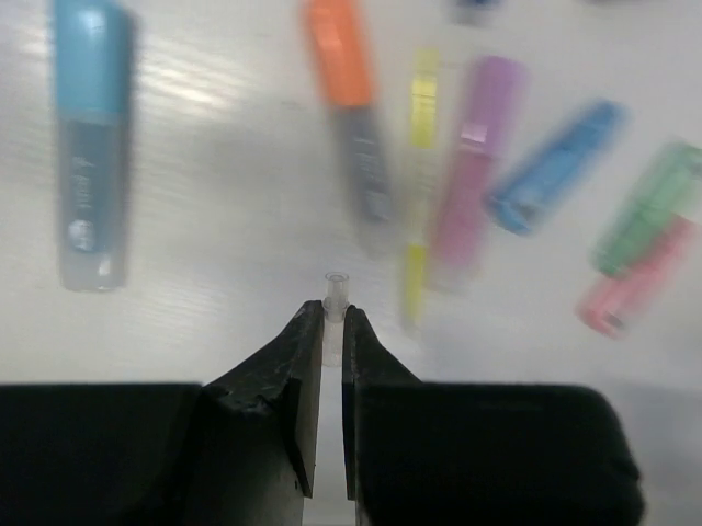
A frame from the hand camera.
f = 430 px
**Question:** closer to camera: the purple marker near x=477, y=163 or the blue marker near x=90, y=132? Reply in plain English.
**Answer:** The nearer to the camera, of the purple marker near x=477, y=163 and the blue marker near x=90, y=132, is the blue marker.

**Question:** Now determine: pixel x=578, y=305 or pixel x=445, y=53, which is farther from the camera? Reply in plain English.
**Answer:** As for pixel x=578, y=305 and pixel x=445, y=53, the farther away is pixel x=578, y=305.

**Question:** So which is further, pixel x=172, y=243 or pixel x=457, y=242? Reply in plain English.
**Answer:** Of the two, pixel x=172, y=243 and pixel x=457, y=242, the farther is pixel x=457, y=242.

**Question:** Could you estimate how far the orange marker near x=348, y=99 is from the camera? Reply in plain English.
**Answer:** The photo places the orange marker near x=348, y=99 at a depth of 195 mm.

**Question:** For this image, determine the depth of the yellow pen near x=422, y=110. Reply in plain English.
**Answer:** The distance between the lens and the yellow pen near x=422, y=110 is 218 mm.

